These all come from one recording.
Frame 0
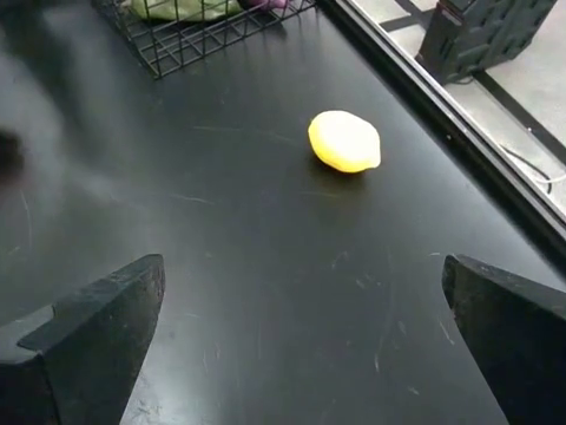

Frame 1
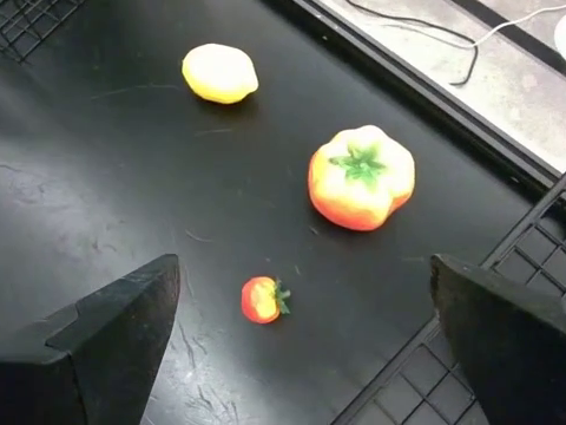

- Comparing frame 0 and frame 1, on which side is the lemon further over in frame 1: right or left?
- left
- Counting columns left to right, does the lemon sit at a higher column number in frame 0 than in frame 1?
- yes
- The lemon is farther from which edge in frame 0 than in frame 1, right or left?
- left
